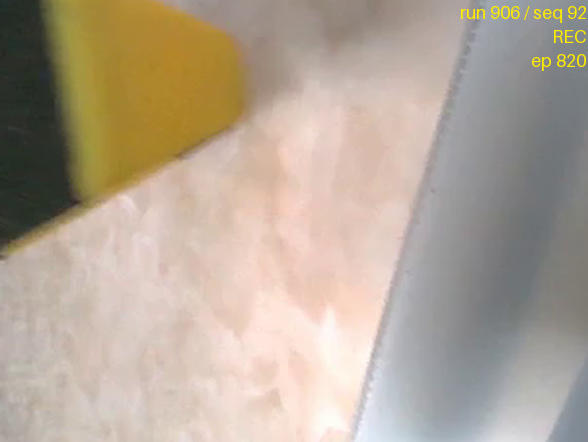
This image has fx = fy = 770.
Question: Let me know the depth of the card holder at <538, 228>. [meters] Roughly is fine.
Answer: Around 0.12 meters.

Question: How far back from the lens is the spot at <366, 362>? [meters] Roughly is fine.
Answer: The depth is 0.17 meters.

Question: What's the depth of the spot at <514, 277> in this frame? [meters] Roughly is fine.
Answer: Maybe 0.12 meters.

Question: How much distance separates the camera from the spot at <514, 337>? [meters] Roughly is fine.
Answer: 0.12 meters or so.

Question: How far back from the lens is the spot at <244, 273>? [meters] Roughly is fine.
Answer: It's 0.22 meters away.

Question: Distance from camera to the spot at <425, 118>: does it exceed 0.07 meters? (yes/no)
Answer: yes

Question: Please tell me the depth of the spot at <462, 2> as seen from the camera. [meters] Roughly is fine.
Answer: It's 0.15 meters away.

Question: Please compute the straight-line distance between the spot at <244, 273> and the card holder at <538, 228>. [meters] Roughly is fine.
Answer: Best guess: 0.11 meters.

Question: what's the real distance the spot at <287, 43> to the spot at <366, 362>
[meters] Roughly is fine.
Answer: Somewhere around 0.09 meters.

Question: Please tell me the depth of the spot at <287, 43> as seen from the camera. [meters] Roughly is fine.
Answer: 0.21 meters from the camera.

